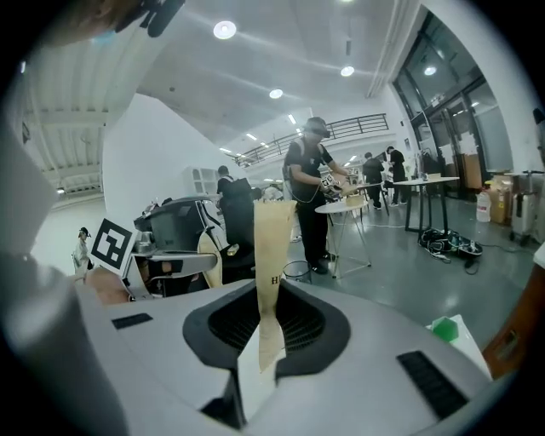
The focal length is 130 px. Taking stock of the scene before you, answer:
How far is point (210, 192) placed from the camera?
280.3 centimetres

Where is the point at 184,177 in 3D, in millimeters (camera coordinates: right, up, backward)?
(-1822, 801, -2327)

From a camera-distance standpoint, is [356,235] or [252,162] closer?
[356,235]

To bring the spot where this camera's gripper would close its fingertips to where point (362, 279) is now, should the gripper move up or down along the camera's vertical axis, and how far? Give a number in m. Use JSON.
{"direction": "down", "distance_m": 0.536}

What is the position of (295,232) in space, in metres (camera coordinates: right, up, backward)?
(0.545, -0.378, -2.946)

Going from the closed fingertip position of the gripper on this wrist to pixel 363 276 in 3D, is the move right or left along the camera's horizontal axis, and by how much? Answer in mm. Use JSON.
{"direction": "right", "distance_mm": 879}

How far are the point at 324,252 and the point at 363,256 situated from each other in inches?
18.63

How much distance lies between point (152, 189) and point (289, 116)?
23.170 feet

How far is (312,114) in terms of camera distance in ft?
17.102

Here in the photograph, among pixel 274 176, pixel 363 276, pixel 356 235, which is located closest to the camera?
pixel 363 276

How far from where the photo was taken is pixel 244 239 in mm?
1359

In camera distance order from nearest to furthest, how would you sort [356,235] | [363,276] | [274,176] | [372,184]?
[363,276] < [356,235] < [372,184] < [274,176]

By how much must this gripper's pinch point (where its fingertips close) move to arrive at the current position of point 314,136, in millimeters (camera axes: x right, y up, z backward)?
(409, 794, -952)

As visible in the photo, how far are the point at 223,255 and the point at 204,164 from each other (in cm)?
269.3

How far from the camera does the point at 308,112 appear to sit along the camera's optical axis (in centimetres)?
562.2

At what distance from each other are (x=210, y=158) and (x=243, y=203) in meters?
2.634

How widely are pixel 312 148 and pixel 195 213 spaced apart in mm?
1337

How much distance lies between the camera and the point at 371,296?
0.755m

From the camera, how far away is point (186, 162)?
7.859 feet

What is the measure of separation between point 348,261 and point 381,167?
119.80 inches

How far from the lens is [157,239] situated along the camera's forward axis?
1063 millimetres

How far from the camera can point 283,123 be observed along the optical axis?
6.291 meters

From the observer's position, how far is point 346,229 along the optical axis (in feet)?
7.503

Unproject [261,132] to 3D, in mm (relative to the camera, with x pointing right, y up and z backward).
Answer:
(-577, 4927, -6794)

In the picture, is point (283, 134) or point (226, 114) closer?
point (226, 114)

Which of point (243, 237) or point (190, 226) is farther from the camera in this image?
point (243, 237)

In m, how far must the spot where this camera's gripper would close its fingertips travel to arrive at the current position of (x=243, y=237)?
1.301
